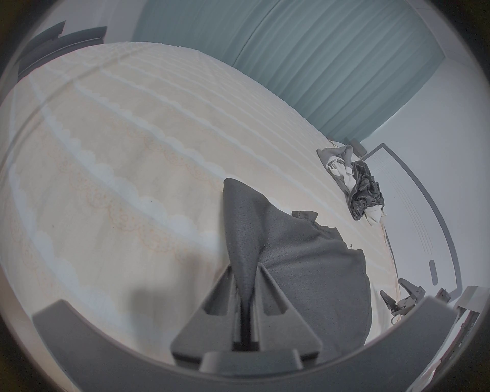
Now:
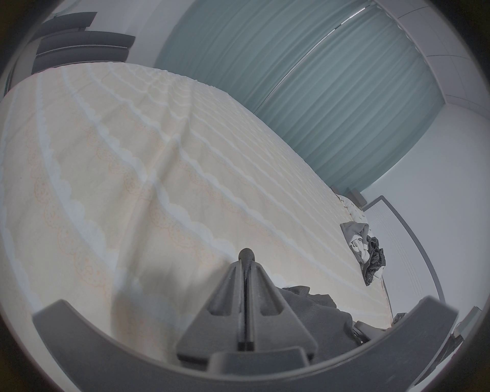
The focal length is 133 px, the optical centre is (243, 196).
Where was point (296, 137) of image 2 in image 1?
[280, 84]
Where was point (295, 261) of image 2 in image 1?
[164, 110]
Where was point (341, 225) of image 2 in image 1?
[319, 149]
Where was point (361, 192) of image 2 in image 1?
[361, 142]
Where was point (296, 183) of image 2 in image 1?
[240, 94]
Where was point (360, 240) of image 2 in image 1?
[340, 162]
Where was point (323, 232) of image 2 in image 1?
[262, 127]
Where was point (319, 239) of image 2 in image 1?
[242, 123]
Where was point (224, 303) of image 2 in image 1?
on the gripper
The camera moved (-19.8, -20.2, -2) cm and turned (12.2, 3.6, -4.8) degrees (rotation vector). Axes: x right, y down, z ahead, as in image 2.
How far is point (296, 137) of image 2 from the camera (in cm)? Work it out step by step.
Match in image 1: (280, 84)
Lens distortion: too large to triangulate
Depth ≈ 136.1 cm
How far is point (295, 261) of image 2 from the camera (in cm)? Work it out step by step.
Match in image 1: (164, 110)
Lens distortion: too large to triangulate
Depth ≈ 19.1 cm
